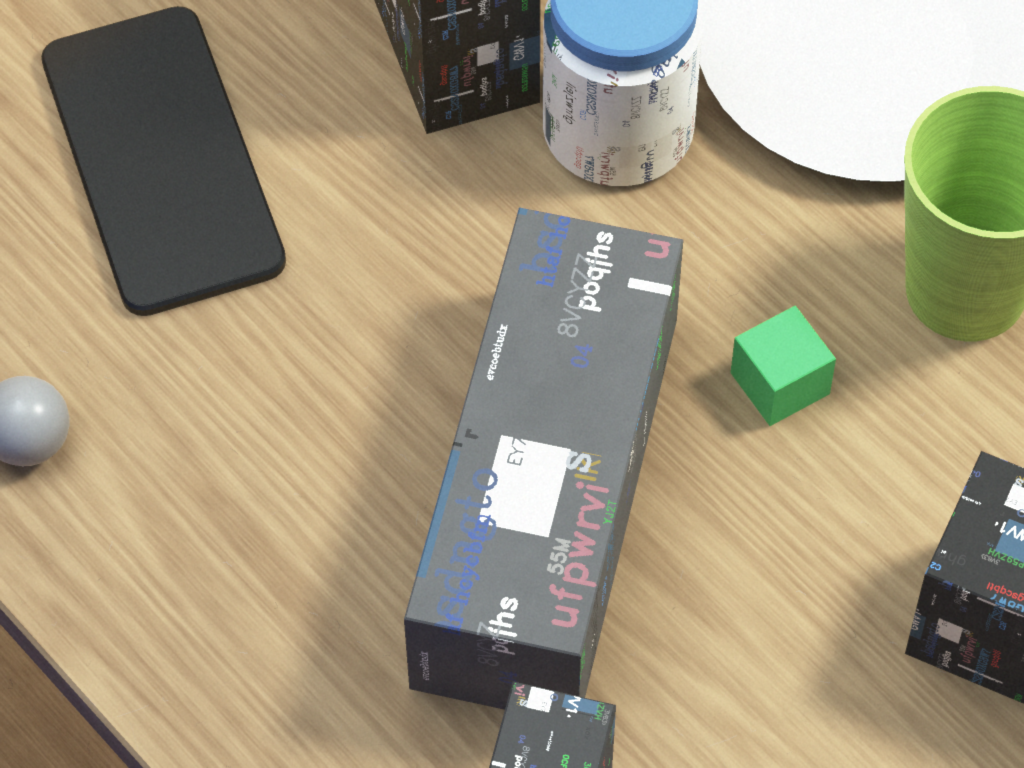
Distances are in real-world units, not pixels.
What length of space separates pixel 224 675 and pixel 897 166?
0.392 meters

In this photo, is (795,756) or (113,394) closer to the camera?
(795,756)

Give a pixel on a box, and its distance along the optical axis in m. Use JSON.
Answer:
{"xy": [544, 462], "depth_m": 1.286}

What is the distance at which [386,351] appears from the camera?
4.575 ft

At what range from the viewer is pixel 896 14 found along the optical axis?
4.866ft

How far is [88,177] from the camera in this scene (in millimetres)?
1433

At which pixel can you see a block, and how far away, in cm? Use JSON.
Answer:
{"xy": [782, 365], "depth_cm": 135.3}

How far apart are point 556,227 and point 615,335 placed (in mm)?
60

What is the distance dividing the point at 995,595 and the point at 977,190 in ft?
0.741

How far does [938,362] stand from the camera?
139.1 centimetres

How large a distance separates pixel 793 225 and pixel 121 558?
0.346 meters

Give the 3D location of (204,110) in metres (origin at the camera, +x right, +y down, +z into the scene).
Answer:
(-0.145, -0.129, 1.451)

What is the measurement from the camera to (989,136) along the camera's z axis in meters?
1.361

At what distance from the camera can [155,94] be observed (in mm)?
1456

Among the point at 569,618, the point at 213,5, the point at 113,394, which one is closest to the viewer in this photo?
the point at 569,618

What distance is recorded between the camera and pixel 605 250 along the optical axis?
52.68 inches

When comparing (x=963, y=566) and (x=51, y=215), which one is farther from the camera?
(x=51, y=215)

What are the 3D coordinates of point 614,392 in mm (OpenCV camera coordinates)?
(43, 4, 1302)

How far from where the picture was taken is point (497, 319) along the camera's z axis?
1321 millimetres
